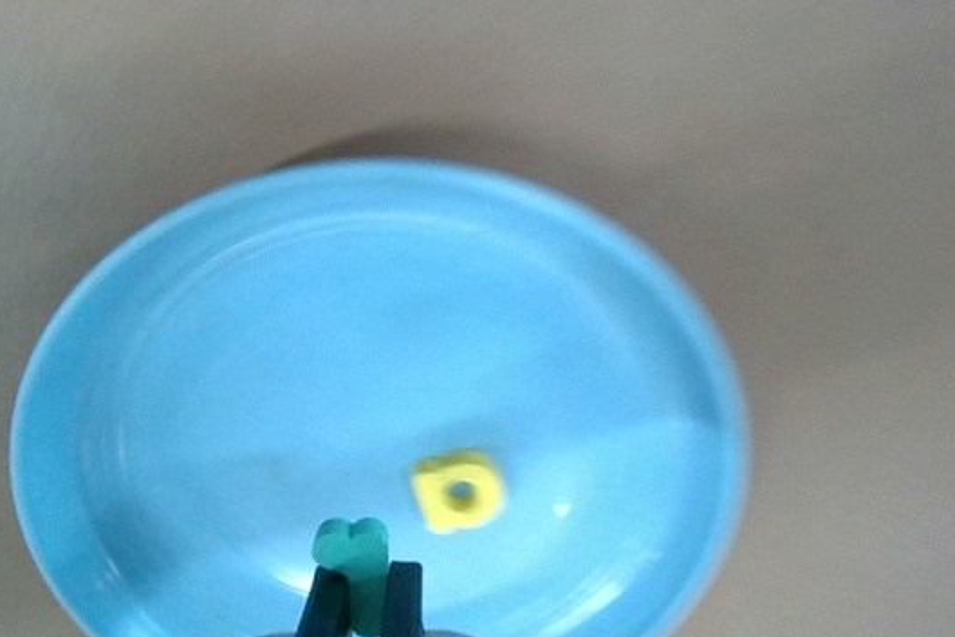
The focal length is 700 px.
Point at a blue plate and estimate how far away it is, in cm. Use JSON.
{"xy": [266, 352], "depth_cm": 19.4}
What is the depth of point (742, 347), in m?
0.204
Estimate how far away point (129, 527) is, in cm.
20.9
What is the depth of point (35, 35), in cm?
16.0
